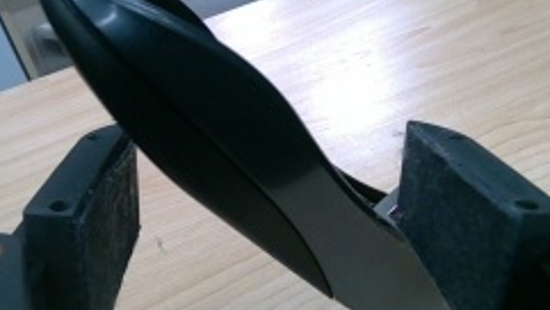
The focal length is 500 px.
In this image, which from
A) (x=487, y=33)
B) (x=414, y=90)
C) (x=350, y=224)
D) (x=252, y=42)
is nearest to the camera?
(x=350, y=224)

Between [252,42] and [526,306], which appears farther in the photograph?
[252,42]

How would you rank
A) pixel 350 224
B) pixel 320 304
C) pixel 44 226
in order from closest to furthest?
pixel 44 226 < pixel 350 224 < pixel 320 304

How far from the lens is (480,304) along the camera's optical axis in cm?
8.3

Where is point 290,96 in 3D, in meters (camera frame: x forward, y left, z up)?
(0.431, -0.013, 0.051)

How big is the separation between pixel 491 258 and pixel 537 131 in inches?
12.68

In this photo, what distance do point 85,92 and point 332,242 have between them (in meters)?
0.439

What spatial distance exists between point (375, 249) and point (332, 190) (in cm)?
2.1

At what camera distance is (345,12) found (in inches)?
21.39

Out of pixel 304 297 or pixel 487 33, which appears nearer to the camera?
pixel 304 297

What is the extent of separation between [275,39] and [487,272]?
45.6 cm

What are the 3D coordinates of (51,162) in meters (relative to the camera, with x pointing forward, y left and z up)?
(0.397, 0.187, -0.007)

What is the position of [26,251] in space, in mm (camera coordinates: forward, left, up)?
(67, 35, -14)

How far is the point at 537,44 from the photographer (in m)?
0.449

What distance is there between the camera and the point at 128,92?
0.072m

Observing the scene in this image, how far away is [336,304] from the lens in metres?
0.275

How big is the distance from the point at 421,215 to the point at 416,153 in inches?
0.48

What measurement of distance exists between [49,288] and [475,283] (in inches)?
2.60

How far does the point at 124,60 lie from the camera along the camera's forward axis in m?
0.069

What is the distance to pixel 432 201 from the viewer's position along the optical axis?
0.097 meters

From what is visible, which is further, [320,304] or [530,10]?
[530,10]

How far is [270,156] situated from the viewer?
83 millimetres

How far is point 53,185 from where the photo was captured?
2.93 inches
